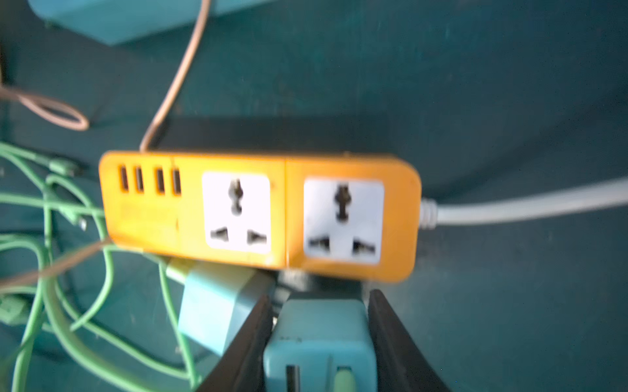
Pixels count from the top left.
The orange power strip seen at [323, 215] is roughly 5.1 centimetres across.
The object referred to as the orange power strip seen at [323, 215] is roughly 16.0 centimetres long.
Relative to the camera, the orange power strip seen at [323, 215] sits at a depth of 9.8 centimetres.
